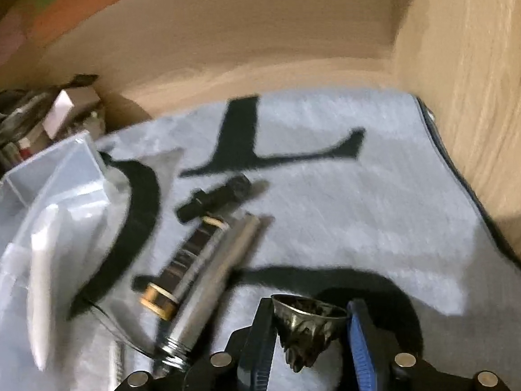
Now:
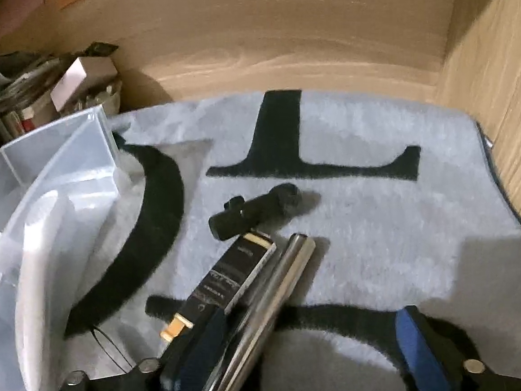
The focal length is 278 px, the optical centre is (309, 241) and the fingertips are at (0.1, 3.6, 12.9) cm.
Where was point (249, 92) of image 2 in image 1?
[213, 103]
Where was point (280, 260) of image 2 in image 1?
[230, 236]
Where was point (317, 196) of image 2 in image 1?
[265, 182]
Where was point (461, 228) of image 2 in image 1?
[398, 193]
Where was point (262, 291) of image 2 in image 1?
[215, 261]
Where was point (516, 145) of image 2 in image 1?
[452, 112]
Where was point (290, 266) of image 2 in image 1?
[237, 239]
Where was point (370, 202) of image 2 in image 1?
[311, 181]
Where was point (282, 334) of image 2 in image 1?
[230, 291]
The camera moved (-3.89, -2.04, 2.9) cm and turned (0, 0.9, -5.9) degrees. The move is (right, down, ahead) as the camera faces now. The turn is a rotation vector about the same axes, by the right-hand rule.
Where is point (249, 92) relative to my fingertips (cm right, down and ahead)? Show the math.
Same point in image 1: (213, 103)
Lens distortion: too large to triangulate
Depth ≈ 28.2 cm
Right of the camera ≈ -7.0 cm
Down from the camera ≈ -17.1 cm
From the fingertips = (right, down, depth) - fingertips = (-7.0, -17.1, 28.2) - (0.1, 3.6, 12.9) = (-7.1, -20.7, 15.3) cm
Is that point where the fingertips would close? no
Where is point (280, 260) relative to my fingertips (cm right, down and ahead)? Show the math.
Same point in image 1: (230, 236)
Lens distortion: small
Corrected for the turn = (230, 236) rotated by (0, -0.9, 5.9) degrees = (226, 228)
Disparity in x = 226 - 280 = -54 px
Pixels from centre = 226 - 309 = -83 px
Depth = (focal length · move right - pixels from centre · move ahead) / disparity = (278 · (-3.89) - (-83) · 2.9) / (-54) = (-1081.42 - (-240.7)) / (-54) = -840.72 / (-54) = 15.6 cm
Right of the camera = (x - centre x) · depth / focal length = (280 - 309) · 15.6 / 278 = -1.6 cm
Down from the camera = (y - centre y) · depth / focal length = (260 - 241) · 15.6 / 278 = 1.1 cm
From the fingertips = (right, down, depth) - fingertips = (-1.6, 1.1, 15.6) - (0.1, 3.6, 12.9) = (-1.7, -2.5, 2.7) cm
Is that point where the fingertips would close? no
